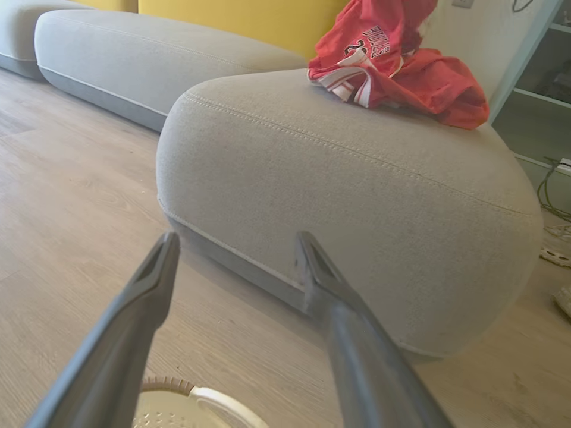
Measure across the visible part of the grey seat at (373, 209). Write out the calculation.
Physical size ≈ 53.8 cm
Endpoints: (163, 130), (533, 269)
Size in the image = sqrt((533 - 163)^2 + (269 - 130)^2) = 395 px
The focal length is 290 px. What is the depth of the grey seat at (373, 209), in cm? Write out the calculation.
Depth = focal length * physical size / size in the image = 290 * 53.8 / 395 = 39.5 cm
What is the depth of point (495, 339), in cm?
58.5
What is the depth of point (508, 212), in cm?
30.8
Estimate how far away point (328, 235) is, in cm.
39.2
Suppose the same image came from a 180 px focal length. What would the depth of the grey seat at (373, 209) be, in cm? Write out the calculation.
Depth = focal length * physical size / size in the image = 180 * 53.8 / 395 = 24.5 cm
